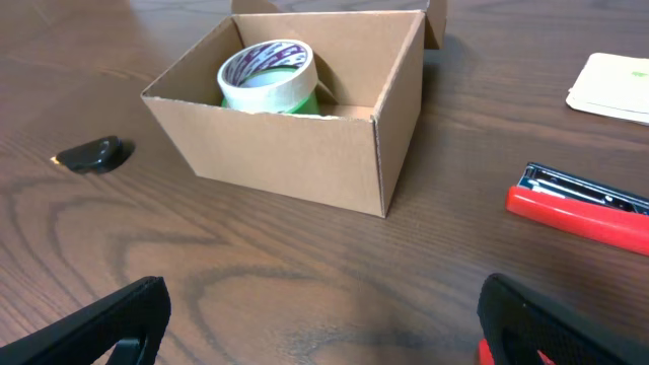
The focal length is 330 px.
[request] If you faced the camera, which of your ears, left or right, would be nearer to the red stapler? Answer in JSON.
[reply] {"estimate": "left"}
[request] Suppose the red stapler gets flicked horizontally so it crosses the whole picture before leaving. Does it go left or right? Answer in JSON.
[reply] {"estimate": "left"}
